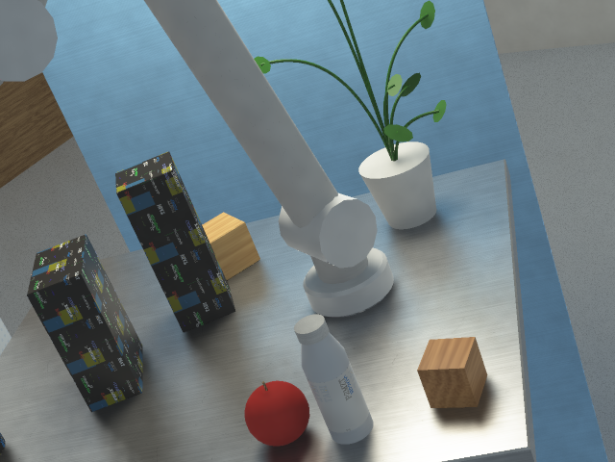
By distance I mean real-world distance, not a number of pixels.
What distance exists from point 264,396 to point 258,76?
32.8 cm

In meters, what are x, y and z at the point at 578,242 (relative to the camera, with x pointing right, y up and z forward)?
(0.729, -0.030, 2.741)

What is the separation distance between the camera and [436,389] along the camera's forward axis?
0.971 m

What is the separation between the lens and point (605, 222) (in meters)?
2.778

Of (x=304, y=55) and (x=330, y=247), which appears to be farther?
(x=304, y=55)

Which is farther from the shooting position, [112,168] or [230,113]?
[112,168]

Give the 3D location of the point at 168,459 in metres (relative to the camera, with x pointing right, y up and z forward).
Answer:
(-0.144, -0.237, 1.059)

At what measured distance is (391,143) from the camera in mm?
1278

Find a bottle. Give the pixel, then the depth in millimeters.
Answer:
(332, 381), 948 millimeters

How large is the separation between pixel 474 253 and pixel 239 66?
1.208ft

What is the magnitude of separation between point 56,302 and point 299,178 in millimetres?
301

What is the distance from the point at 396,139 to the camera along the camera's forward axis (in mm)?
1207

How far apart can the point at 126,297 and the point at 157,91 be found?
17.14 inches

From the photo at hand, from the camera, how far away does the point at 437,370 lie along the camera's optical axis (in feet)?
3.141

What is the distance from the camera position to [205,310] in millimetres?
1270

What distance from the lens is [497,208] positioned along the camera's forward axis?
1.281 m

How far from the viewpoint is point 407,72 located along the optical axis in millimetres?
1633

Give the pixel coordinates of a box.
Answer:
(174, 241)

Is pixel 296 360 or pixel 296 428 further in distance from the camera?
pixel 296 360
